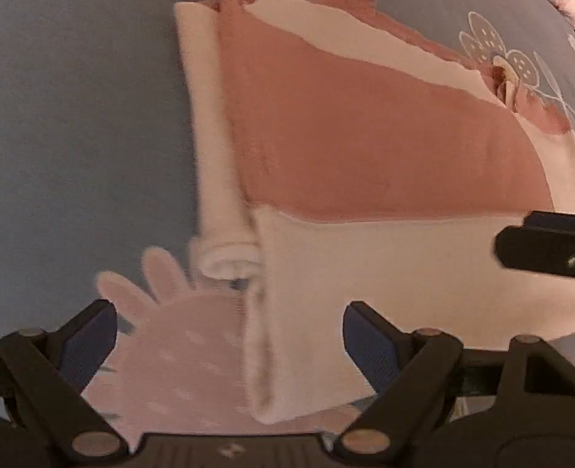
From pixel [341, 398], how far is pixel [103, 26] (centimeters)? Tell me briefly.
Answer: From pixel [341, 398] to pixel [103, 26] it is 23.4 cm.
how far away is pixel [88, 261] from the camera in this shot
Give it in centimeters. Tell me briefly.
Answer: Pixel [88, 261] lies at roughly 18.4 cm from the camera.
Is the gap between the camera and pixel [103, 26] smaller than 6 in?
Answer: no
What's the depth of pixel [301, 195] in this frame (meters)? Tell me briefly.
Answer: Measured from the camera, pixel [301, 195] is 0.219 m away.
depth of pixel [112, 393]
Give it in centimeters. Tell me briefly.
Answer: The camera is separated from pixel [112, 393] by 17.2 cm.
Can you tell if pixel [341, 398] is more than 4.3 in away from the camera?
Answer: yes
